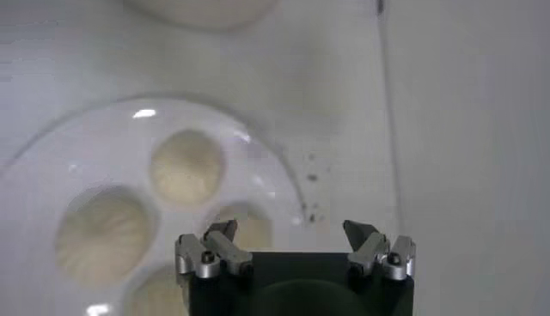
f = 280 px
lens-to-spot at pixel <26, 80> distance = 300 millimetres
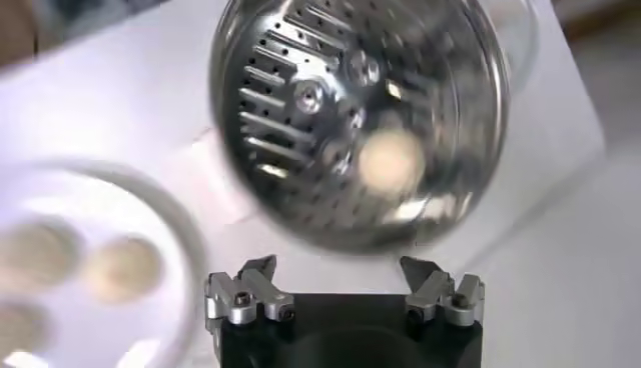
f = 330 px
lens-to-spot at pixel <406, 73> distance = 399 millimetres
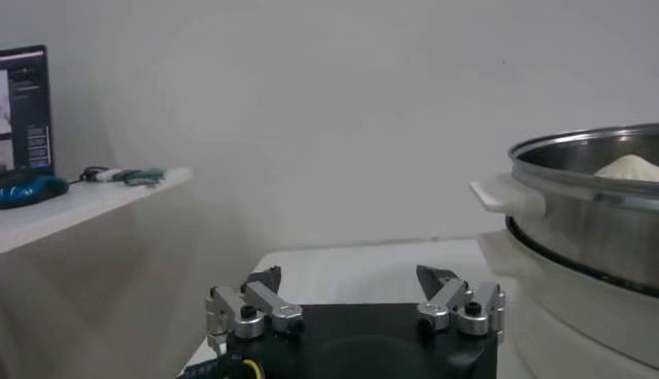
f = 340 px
lens-to-spot at pixel <494, 62> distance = 589 millimetres
